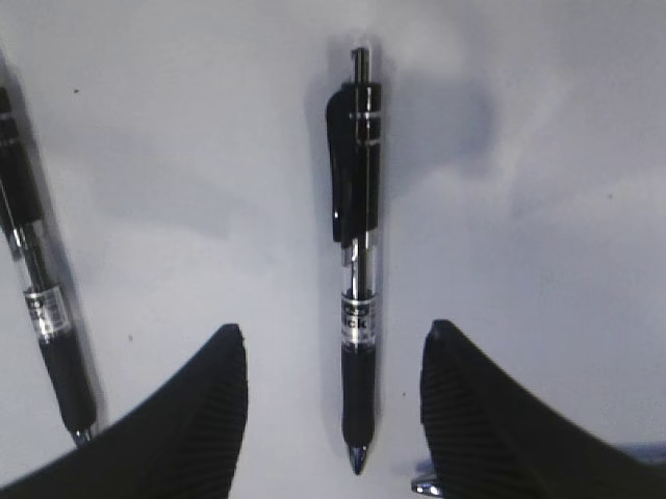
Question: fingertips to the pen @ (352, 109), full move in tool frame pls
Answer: 0.7 cm right, 4.5 cm up, 4.4 cm forward.

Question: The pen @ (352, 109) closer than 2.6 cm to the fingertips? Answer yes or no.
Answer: No.

